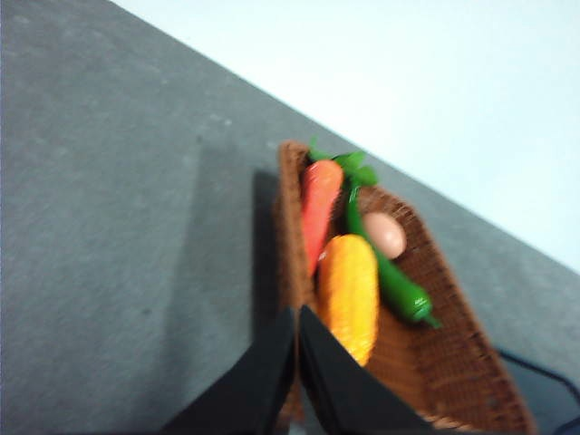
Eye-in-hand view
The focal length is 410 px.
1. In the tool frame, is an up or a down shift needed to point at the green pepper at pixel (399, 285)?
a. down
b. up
a
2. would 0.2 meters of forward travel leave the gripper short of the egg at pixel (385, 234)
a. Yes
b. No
a
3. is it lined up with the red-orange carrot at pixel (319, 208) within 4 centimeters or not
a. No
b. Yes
a
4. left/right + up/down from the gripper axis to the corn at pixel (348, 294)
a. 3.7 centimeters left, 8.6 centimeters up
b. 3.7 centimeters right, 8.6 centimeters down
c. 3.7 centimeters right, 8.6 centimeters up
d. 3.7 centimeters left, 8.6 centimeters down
b
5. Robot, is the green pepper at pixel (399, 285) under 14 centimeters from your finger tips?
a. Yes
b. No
b
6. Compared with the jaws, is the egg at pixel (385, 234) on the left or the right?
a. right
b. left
a
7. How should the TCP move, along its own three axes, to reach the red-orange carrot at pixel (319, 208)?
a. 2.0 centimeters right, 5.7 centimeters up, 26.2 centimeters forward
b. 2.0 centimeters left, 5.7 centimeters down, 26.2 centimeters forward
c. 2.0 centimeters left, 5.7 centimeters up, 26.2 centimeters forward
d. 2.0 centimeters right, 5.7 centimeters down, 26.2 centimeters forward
d
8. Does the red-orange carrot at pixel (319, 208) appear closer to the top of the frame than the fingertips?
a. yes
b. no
a
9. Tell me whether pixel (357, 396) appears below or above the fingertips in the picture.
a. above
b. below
b
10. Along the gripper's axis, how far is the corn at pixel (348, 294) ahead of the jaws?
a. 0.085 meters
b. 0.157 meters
b
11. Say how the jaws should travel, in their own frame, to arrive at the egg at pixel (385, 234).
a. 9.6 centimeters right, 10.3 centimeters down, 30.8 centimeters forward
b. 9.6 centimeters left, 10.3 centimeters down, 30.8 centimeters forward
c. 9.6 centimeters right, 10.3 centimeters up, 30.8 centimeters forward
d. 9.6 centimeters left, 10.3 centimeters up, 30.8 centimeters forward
a
